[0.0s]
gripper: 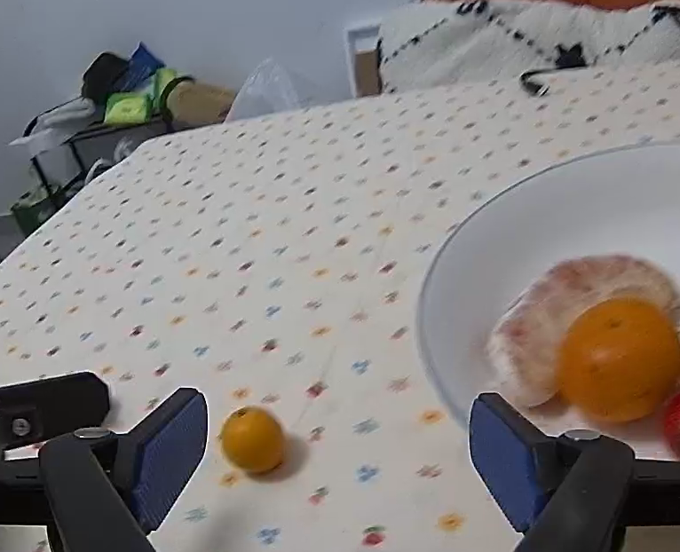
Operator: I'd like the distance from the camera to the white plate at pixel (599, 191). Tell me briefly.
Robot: Roughly 11.3 inches.
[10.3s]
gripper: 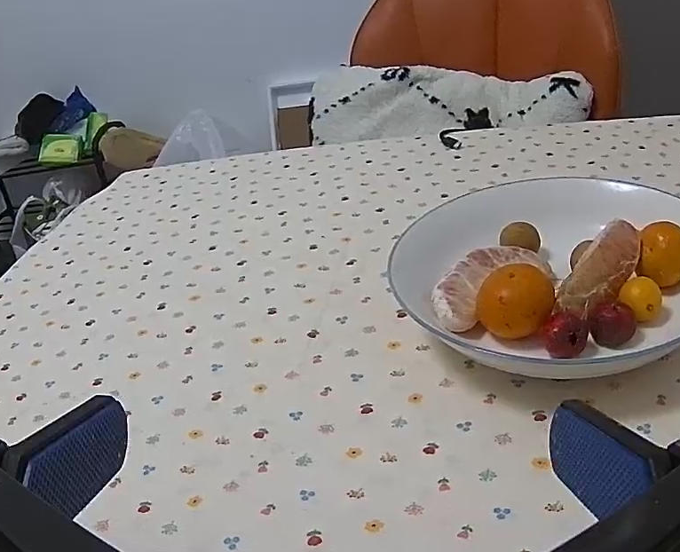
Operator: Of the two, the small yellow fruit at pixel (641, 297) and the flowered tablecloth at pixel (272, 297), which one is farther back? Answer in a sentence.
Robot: The flowered tablecloth is more distant.
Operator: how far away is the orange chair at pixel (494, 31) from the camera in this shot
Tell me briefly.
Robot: Roughly 41.7 inches from the viewpoint.
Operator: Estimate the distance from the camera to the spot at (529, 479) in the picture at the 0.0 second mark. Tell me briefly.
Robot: Maybe 3.9 inches.
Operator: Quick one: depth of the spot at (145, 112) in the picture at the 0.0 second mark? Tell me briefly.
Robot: 72.9 inches.
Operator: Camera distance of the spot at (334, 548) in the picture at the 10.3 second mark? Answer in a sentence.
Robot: It's roughly 10.5 inches from the lens.
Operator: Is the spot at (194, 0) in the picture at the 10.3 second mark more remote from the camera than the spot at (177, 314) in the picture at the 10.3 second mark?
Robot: yep
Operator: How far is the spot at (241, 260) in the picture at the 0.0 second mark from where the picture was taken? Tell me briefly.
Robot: Around 15.3 inches.
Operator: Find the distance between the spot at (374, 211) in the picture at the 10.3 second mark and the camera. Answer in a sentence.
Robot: It's about 21.6 inches away.
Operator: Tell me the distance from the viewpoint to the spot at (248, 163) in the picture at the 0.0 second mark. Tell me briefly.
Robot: 20.3 inches from the camera.
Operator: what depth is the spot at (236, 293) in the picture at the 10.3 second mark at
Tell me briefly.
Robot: Looks like 18.5 inches.
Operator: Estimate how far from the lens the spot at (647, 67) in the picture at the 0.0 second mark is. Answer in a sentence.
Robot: Its depth is about 18.4 inches.
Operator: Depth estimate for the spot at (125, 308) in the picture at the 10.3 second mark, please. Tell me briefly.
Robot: Around 18.8 inches.
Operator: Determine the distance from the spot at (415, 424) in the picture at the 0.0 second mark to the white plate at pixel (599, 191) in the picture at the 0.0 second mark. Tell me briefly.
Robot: Approximately 5.4 inches.
